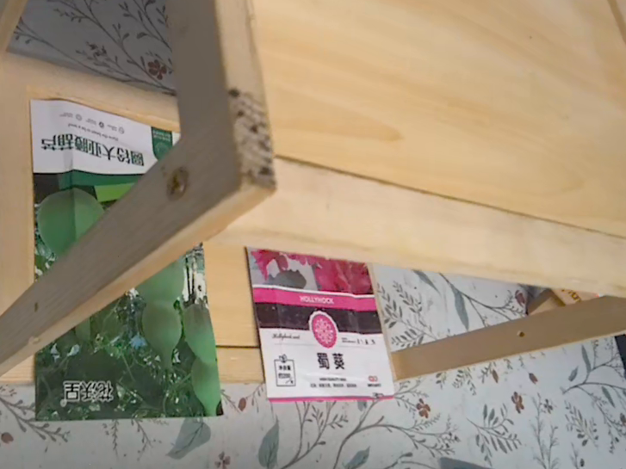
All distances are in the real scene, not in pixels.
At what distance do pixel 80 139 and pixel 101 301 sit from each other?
0.190 metres

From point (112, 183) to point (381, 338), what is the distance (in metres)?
0.220

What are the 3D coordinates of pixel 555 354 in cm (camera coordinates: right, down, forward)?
(21.7, 11.0, 65.7)

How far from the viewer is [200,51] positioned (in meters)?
0.122

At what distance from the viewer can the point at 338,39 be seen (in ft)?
0.594

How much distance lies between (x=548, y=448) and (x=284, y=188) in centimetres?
52.8

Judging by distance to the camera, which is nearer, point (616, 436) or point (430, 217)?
point (430, 217)

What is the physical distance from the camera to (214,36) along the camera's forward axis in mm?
119

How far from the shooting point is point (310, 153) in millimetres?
155

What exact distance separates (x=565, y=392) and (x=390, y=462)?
26.1 centimetres

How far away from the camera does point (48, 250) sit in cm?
28.6

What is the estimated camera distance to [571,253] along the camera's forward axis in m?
0.226

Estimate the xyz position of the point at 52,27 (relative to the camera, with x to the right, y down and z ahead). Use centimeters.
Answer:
(-17.3, -13.3, 36.3)

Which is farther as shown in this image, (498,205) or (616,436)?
(616,436)

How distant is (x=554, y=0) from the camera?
0.310 metres

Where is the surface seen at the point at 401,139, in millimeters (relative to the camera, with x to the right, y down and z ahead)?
(22, -25, 185)

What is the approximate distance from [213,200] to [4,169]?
0.224 meters

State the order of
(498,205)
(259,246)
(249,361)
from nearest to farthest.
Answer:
1. (259,246)
2. (498,205)
3. (249,361)

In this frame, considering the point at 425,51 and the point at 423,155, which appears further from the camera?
the point at 425,51

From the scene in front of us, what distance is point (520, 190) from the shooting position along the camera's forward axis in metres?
0.223

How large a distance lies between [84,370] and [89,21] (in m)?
0.240

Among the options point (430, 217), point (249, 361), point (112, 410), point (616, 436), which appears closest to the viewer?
point (430, 217)

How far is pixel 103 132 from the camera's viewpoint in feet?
1.093
